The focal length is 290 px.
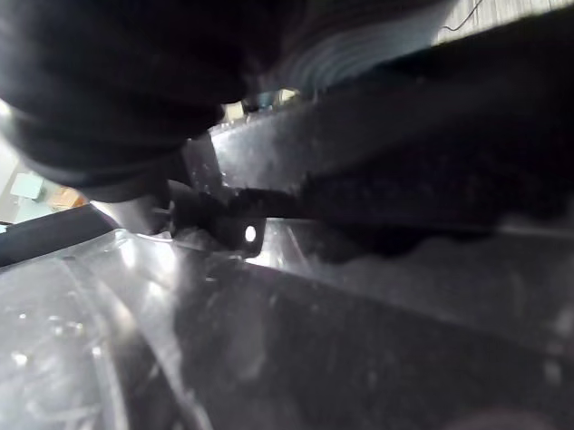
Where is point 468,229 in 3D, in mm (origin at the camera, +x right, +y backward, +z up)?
(73, -118, -6)

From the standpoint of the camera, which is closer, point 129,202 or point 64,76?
point 64,76

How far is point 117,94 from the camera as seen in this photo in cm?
7.7

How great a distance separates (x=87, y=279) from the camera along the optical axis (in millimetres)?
165

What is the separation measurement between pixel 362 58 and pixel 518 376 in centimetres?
13.4

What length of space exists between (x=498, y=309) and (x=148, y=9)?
0.154 meters

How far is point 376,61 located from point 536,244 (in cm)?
9.4

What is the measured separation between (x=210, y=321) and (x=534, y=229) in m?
0.137

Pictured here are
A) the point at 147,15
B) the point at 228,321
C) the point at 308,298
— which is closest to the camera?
the point at 147,15

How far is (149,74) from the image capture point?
93 millimetres

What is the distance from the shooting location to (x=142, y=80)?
0.294 ft

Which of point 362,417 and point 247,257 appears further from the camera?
point 247,257

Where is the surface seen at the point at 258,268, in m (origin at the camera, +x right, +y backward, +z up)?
(-0.013, -0.133, -0.026)

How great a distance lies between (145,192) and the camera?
0.139 m

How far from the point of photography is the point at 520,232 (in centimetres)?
10.6

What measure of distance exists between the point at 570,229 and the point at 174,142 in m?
0.124

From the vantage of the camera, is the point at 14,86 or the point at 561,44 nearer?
the point at 14,86

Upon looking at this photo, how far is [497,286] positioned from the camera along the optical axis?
0.111 meters

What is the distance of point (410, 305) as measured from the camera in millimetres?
134

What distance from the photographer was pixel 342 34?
10.5 centimetres

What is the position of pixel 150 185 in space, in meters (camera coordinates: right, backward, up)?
(-0.068, -0.139, 0.014)

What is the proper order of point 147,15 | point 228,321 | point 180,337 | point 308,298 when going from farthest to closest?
point 180,337 → point 228,321 → point 308,298 → point 147,15

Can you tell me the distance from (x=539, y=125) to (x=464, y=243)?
0.161 feet
